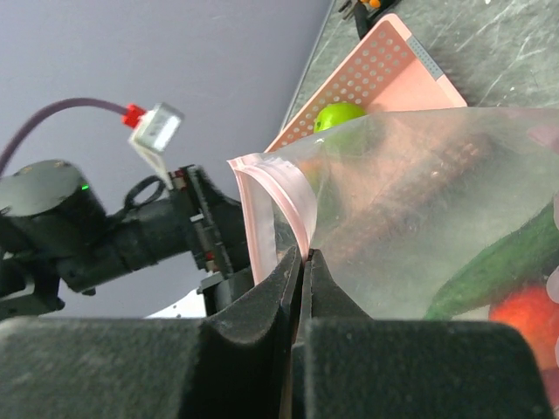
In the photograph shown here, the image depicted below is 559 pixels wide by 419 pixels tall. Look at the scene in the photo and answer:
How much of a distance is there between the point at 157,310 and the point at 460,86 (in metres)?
0.699

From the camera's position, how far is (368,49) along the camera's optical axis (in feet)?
1.589

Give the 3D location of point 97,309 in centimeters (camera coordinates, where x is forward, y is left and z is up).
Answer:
(75.4, 34.2, -18.9)

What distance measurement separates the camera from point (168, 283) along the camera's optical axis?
803 mm

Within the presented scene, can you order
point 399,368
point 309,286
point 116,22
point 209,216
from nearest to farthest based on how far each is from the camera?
point 399,368, point 309,286, point 209,216, point 116,22

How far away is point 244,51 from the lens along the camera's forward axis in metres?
0.711

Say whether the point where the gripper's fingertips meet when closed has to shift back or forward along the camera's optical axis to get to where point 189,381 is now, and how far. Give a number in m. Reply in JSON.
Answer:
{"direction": "back", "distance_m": 0.116}

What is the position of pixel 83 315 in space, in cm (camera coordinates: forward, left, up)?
(74.6, 36.3, -19.8)

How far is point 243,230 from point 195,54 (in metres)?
0.453

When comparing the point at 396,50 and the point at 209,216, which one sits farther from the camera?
the point at 396,50

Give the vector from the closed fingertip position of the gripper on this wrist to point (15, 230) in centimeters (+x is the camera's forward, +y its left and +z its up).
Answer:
(14.8, 20.2, 0.3)

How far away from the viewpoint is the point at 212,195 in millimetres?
336

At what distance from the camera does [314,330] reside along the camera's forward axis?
1.30 inches

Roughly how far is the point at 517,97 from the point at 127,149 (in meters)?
0.591

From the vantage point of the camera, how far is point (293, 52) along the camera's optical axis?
0.759m

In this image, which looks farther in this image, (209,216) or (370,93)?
(370,93)

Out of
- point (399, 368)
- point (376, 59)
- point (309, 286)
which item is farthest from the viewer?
point (376, 59)

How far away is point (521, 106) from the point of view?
14.71 inches

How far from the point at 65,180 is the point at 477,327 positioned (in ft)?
1.060

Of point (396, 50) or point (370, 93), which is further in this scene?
point (370, 93)

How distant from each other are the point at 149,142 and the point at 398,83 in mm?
354

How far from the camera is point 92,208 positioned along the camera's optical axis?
0.317 meters

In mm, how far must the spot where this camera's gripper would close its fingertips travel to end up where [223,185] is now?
645

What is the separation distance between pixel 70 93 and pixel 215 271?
0.432 metres

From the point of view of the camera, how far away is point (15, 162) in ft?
1.996

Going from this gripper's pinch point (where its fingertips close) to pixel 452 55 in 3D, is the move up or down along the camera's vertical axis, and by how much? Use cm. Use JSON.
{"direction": "up", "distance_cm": 21.5}

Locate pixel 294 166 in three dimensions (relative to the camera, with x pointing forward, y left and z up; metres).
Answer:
(0.145, -0.006, 0.016)
